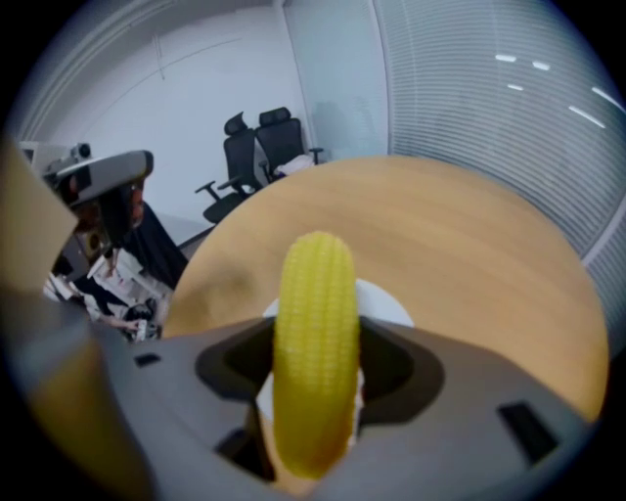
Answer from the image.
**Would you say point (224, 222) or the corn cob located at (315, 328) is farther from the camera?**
Point (224, 222).

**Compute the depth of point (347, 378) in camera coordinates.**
6.7 centimetres.

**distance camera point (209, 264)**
23.2 centimetres.

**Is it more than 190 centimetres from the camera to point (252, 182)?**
No.

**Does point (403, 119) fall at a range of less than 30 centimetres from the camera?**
No.

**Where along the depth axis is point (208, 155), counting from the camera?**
127.4 centimetres.

